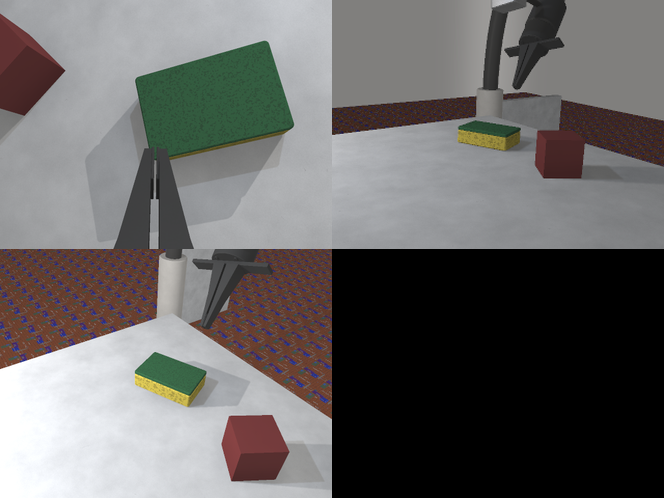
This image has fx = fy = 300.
What forward advance puts the fingertips level with the block at (0, 63)? I need it in cm.
Approximately 10.5 cm.
Report fingertip-to-sponge at (214, 102) range. I need it in cm.
Approximately 9.0 cm.
Tell me the sideways offset of the block at (0, 63) relative to the end effector. I need it in cm.
Left: 12.0 cm.
